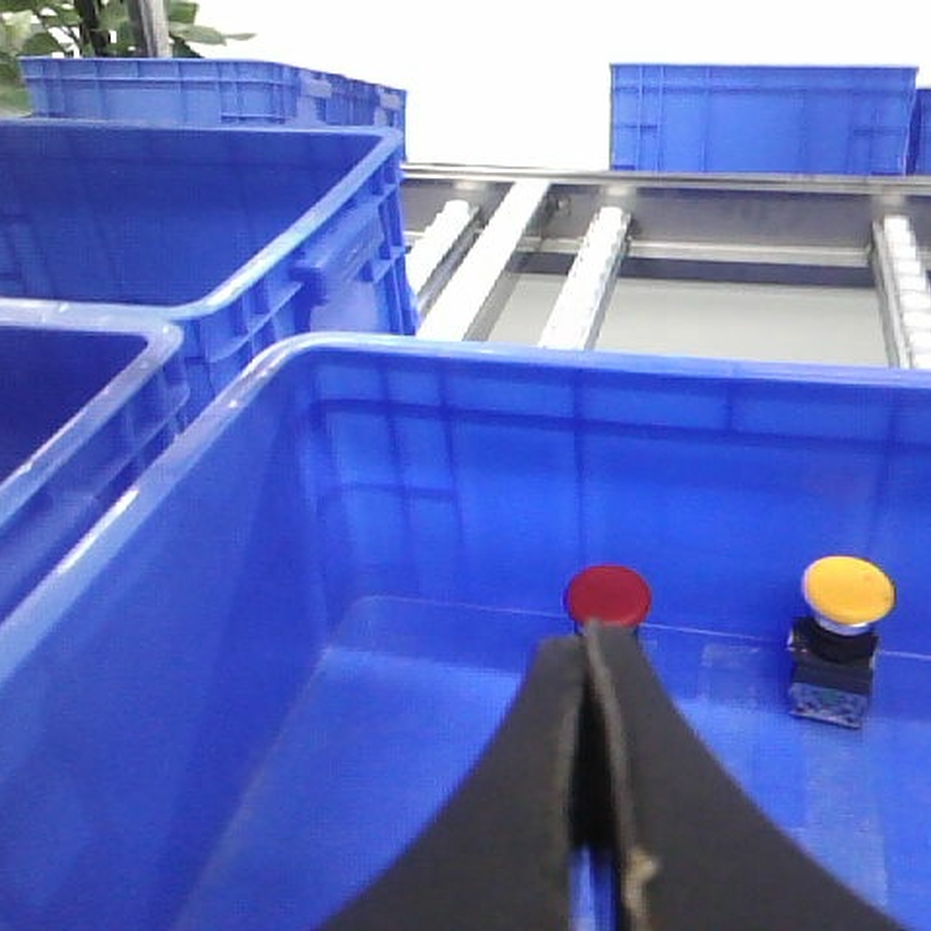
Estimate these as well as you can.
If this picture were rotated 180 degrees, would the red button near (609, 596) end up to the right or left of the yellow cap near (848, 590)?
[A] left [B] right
[B]
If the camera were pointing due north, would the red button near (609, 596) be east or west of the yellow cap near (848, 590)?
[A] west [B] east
[A]
